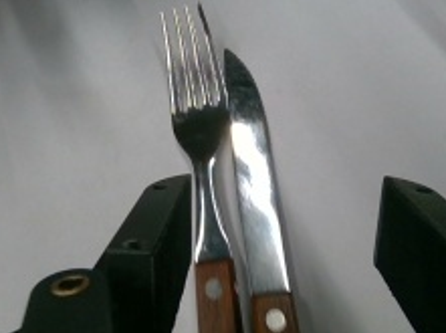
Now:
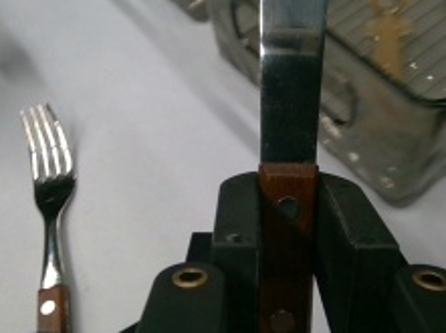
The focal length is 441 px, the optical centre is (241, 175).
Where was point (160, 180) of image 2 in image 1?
[365, 133]
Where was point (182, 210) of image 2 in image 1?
hidden
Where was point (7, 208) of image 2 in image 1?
[147, 136]
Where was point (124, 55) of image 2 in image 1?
out of view
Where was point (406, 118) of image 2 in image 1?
out of view
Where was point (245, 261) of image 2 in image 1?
on the gripper
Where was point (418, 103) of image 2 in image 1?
out of view
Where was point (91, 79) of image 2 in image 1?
out of view
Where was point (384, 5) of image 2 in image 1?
out of view
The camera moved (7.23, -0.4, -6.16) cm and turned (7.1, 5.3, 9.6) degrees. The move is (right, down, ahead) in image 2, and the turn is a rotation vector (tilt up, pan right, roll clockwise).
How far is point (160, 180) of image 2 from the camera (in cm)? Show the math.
In image 1: (365, 133)
Lens distortion: small
With the camera's turn undone = (365, 133) rotated by (-7.1, -5.3, -9.6) degrees = (318, 172)
Shift in x = 318 − 160 = 158 px
Pixels from centre = 318 − 241 = 77 px
Depth = (focal length × move right − pixels from centre × move ahead) / shift = (441 × 7.23 − 77 × (-6.16)) / 158 = (3188.43 − (-474.32)) / 158 = 3662.75 / 158 = 23.2 cm
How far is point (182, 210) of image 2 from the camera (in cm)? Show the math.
In image 1: hidden, so can't triangulate
Estimated depth ≈ 22.0 cm
